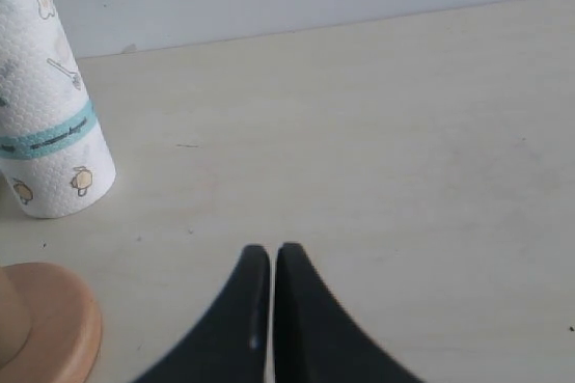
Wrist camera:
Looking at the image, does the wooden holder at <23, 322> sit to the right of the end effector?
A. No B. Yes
A
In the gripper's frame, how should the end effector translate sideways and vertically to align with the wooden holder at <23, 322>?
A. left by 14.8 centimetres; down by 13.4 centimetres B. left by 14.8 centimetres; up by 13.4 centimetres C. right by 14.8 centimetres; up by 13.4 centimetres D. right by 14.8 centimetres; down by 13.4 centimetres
A
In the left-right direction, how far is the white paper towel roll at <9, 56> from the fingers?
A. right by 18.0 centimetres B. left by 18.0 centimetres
B
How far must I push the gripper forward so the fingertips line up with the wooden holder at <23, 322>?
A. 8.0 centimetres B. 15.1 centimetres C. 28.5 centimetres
B
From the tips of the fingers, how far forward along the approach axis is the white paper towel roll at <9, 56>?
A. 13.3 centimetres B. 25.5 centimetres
B
